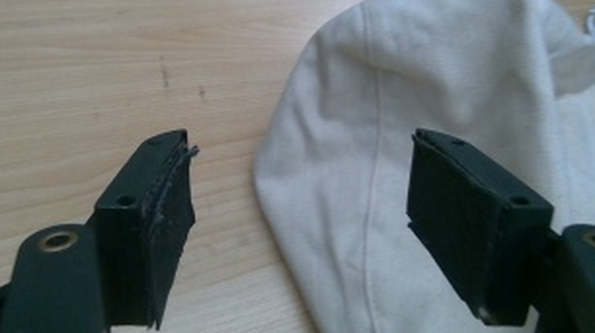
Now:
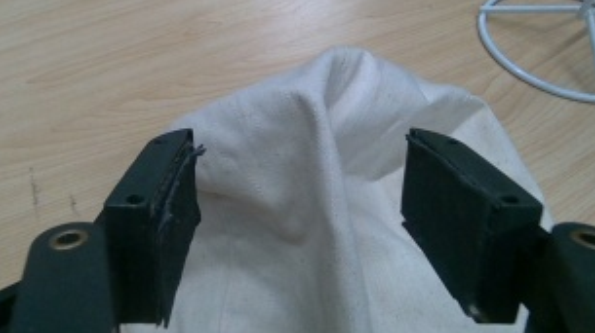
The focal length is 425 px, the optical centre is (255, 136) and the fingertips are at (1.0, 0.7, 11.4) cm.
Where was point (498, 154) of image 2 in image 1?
out of view
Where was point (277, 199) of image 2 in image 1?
[457, 82]
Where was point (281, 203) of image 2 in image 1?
[459, 87]
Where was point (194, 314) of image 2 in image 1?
[337, 191]
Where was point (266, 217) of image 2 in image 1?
[435, 101]
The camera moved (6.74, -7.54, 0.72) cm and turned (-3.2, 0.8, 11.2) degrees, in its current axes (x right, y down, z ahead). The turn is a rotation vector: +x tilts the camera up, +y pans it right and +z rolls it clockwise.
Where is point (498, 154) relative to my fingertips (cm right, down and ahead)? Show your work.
Same point in image 1: out of view, so can't triangulate
Estimated depth ≈ 23.3 cm
Right of the camera = (x − centre x) × depth / focal length = (498 − 255) × 23.3 / 425 = 13.3 cm
Down from the camera = (y − centre y) × depth / focal length = (154 − 136) × 23.3 / 425 = 1.0 cm
Offset = (right, down, depth) − fingertips = (13.3, 1.0, 23.3) − (1.0, 0.7, 11.4) = (12.3, 0.3, 11.9) cm
Would the fingertips close on that exact spot? no
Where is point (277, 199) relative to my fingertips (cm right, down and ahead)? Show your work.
Same point in image 1: (457, 82)
Lens distortion: small
With the camera's turn undone = (457, 82) rotated by (3.2, -0.8, -11.2) degrees = (435, 20)
Parallax in y = 20 − 199 = -179 px
Pixels from centre = 20 − 136 = -116 px
Depth = (focal length × move down − pixels from centre × move ahead) / parallax = (425 × (-7.54) − (-116) × 0.72) / (-179) = (-3204.5 − (-83.52)) / (-179) = -3120.98 / (-179) = 17.4 cm
Right of the camera = (x − centre x) × depth / focal length = (277 − 255) × 17.4 / 425 = 0.9 cm
Down from the camera = (y − centre y) × depth / focal length = (199 − 136) × 17.4 / 425 = 2.6 cm
Offset = (right, down, depth) − fingertips = (0.9, 2.6, 17.4) − (1.0, 0.7, 11.4) = (-0.1, 1.9, 6.0) cm
Would the fingertips close on that exact spot? no
